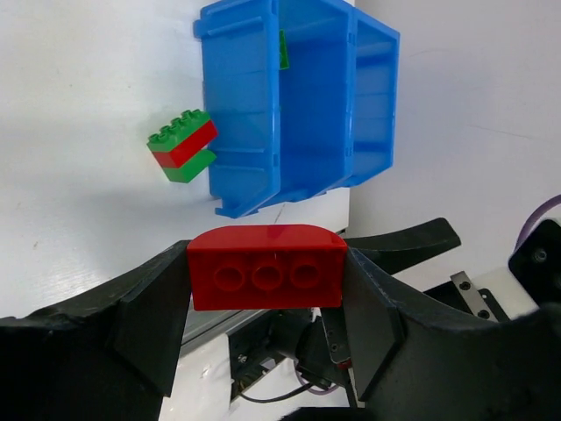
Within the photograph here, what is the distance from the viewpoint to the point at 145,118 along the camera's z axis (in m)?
0.337

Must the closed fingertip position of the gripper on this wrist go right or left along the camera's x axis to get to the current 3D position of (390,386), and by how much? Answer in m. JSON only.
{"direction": "right", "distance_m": 0.032}

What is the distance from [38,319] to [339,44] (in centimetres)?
42.8

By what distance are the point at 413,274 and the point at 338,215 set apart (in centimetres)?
19.5

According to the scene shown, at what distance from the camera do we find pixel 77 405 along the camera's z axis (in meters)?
0.069

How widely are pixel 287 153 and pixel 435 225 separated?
30.0cm

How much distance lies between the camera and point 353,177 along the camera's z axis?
59.2cm

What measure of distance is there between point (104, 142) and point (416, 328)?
0.319m

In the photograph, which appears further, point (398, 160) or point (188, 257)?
point (398, 160)

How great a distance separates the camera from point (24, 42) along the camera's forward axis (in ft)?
0.837

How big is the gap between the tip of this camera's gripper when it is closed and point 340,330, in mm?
99

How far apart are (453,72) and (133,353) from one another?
2.140 ft

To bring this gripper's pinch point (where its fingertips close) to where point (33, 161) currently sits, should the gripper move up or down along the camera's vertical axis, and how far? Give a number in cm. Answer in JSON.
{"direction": "up", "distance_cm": 5.8}

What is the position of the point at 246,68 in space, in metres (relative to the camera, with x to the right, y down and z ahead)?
(-0.033, -0.141, 0.334)

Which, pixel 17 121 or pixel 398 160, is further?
pixel 398 160

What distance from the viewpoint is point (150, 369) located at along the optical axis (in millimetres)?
100

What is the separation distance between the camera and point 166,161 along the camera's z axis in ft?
1.127

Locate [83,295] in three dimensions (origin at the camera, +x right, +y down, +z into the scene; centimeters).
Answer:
(-5.1, 2.1, 8.8)

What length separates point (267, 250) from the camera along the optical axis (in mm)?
136

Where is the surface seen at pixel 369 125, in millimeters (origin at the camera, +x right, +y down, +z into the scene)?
(146, -144, 565)

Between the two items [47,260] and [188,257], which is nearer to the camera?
[188,257]

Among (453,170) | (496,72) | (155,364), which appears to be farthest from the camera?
(453,170)

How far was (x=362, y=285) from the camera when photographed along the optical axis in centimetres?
10.7

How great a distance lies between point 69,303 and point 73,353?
23 millimetres

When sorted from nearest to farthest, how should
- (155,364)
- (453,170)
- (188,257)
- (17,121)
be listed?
1. (155,364)
2. (188,257)
3. (17,121)
4. (453,170)

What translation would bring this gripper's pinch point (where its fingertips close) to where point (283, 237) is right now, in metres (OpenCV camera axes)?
(0.007, -0.007, -0.004)

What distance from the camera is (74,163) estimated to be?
0.293 metres
